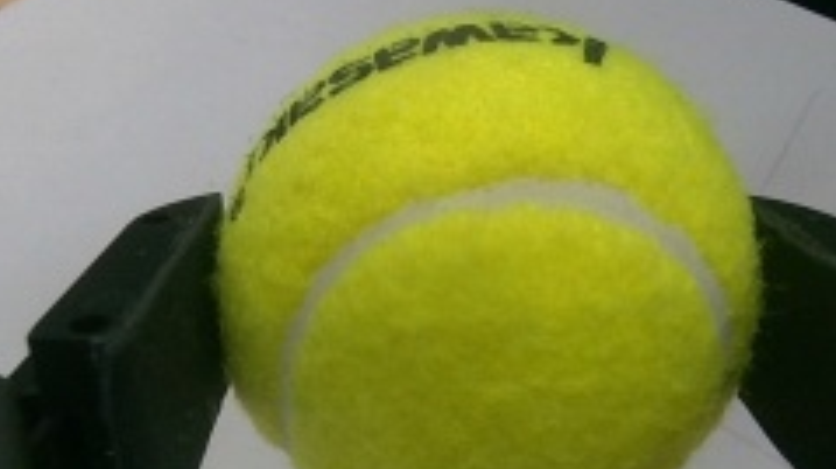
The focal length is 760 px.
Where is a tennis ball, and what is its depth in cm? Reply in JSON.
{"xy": [487, 260], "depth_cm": 6.1}
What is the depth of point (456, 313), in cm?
6.2
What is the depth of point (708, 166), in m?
0.071
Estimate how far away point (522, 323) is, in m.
0.062
